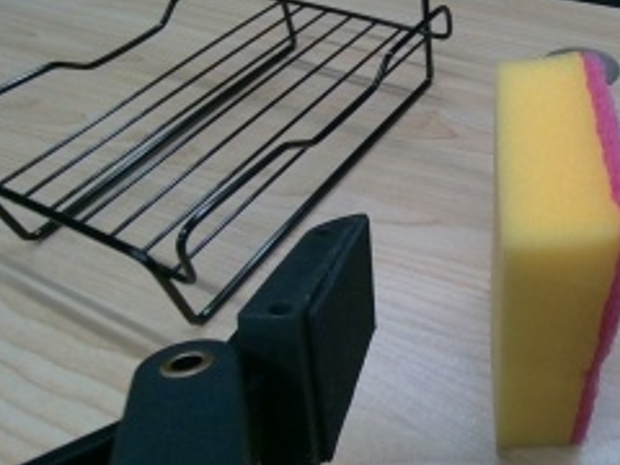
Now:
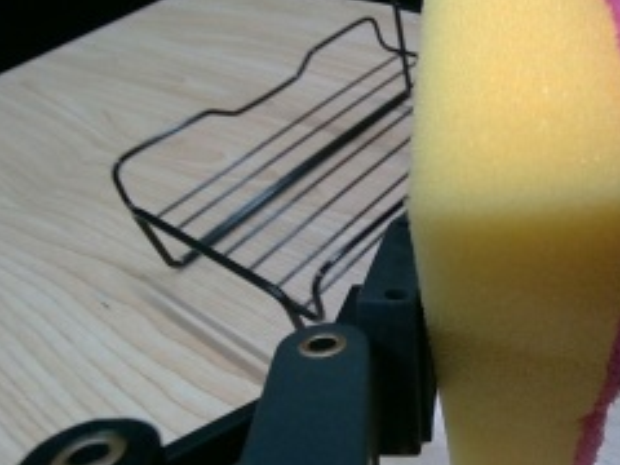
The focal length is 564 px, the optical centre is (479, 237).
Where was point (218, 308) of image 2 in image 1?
[84, 281]
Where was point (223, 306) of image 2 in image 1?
[90, 278]
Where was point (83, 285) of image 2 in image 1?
out of view
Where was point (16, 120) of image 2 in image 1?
out of view
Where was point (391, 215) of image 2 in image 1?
[277, 173]
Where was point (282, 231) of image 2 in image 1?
[157, 195]
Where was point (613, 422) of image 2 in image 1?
hidden
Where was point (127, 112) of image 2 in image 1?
out of view
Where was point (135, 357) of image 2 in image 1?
out of view
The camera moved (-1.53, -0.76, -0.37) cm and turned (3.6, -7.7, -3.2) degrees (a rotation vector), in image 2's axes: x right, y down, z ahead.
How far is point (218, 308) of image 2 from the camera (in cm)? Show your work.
In image 1: (84, 281)
Lens distortion: small
Without the rotation = (84, 281) rotated by (-3.6, 7.7, 3.2) degrees = (183, 293)
Shift in x = 183 - 218 = -35 px
Pixels from centre = 183 - 479 = -296 px
Depth = (focal length * move right - pixels from centre * move ahead) / shift = (564 * (-1.53) - (-296) * (-0.37)) / (-35) = (-862.92 - 109.52) / (-35) = -972.44 / (-35) = 27.8 cm
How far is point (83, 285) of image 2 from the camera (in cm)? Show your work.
In image 1: out of view, so can't triangulate
Estimated depth ~ 29.3 cm
